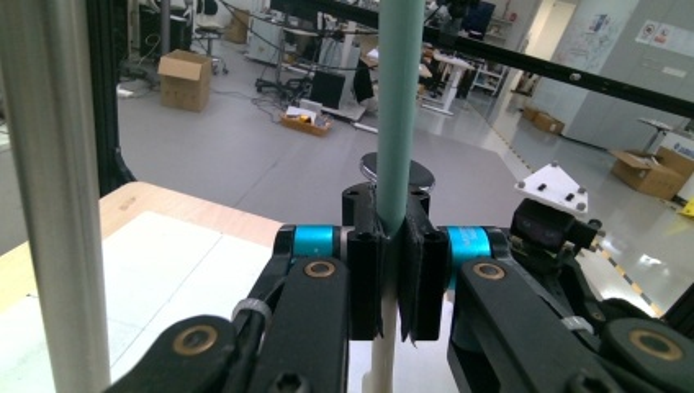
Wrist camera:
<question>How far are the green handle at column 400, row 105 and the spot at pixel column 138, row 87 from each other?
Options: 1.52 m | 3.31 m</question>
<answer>3.31 m</answer>
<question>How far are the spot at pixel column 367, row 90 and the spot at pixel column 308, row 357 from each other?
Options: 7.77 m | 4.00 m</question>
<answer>4.00 m</answer>
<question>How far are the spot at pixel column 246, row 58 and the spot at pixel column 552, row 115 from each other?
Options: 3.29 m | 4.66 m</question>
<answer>4.66 m</answer>
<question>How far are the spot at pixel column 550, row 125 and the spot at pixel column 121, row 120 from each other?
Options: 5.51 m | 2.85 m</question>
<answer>5.51 m</answer>
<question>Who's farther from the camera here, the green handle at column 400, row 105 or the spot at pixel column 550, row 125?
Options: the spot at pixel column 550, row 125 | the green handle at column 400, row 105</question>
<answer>the spot at pixel column 550, row 125</answer>
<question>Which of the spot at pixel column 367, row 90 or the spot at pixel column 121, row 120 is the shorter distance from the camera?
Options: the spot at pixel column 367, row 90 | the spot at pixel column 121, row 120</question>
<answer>the spot at pixel column 121, row 120</answer>
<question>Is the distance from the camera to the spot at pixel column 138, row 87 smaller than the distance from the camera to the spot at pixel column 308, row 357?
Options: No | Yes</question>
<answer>No</answer>
